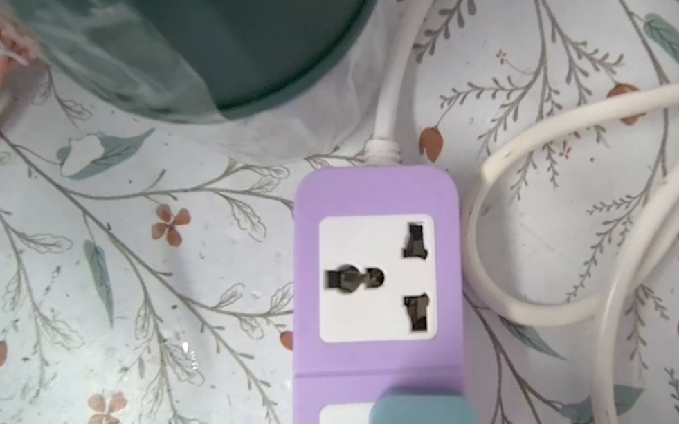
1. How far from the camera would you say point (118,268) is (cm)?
That's 18.0 centimeters.
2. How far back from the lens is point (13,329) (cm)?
Estimated at 18.3 centimeters.
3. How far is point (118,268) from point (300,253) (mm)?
77 millimeters or so.
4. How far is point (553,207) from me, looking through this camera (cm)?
Roughly 15.7 centimeters from the viewpoint.
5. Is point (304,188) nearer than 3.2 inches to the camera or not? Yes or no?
No.
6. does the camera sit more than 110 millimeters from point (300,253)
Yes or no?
Yes.
